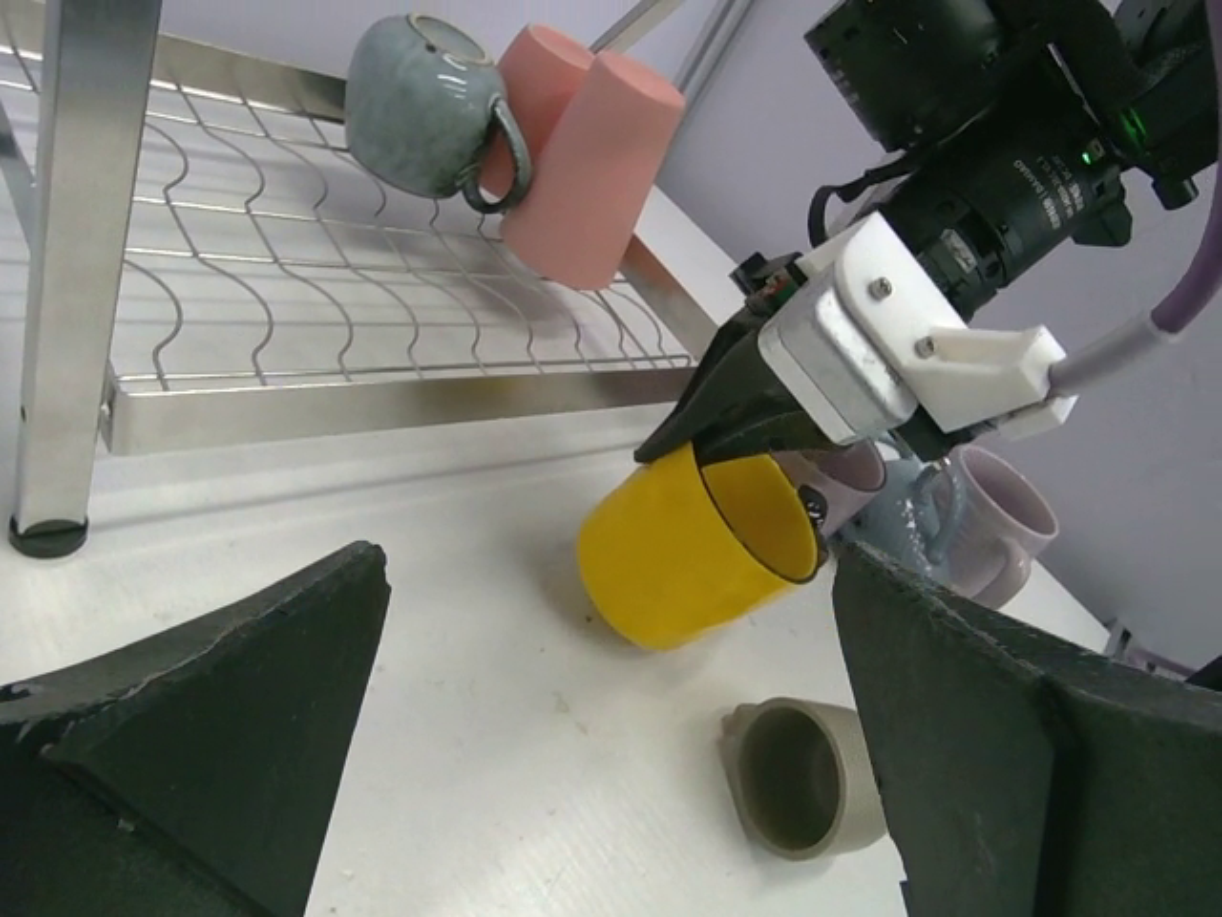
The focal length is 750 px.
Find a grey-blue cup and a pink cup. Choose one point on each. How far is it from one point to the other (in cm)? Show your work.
Grey-blue cup: pixel (426, 106), depth ≈ 43.4 cm
Pink cup: pixel (600, 161), depth ≈ 45.2 cm
Offset in the image plane ≈ 10.4 cm
Depth offset = 45.2 - 43.4 = 1.8 cm
Total distance = sqrt(offset in the image plane^2 + depth offset^2) = sqrt(10.4^2 + 1.8^2) = 10.6 cm
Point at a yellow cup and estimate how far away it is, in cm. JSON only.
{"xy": [690, 545], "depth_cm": 31.7}
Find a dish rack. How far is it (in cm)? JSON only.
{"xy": [235, 291], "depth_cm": 41.2}
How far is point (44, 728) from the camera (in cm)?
6.1
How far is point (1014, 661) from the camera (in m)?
0.09
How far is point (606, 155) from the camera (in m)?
0.45
